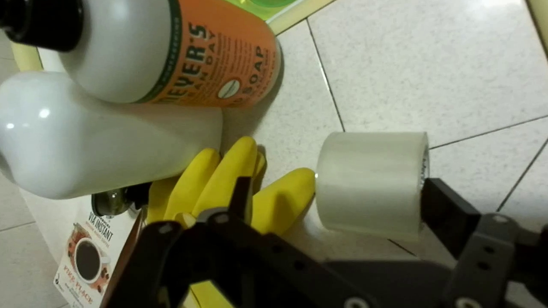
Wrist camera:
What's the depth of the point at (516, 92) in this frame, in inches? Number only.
6.4
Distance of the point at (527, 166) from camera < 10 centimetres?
No.
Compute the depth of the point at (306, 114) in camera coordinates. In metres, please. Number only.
0.222
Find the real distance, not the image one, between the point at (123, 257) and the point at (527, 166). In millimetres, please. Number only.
342
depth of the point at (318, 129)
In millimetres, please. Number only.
219
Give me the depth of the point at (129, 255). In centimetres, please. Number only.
31.9
